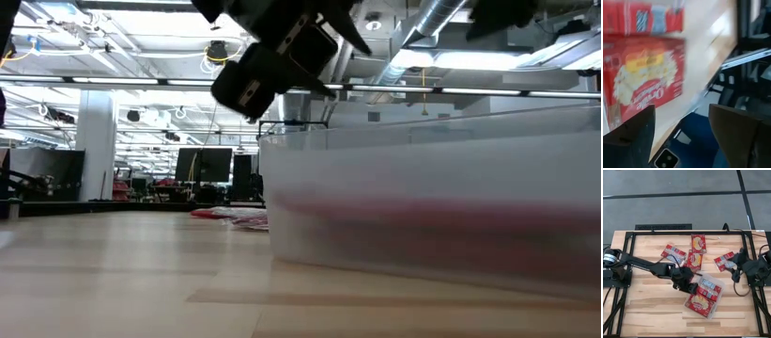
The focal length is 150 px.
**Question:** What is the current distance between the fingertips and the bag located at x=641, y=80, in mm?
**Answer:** 115 mm

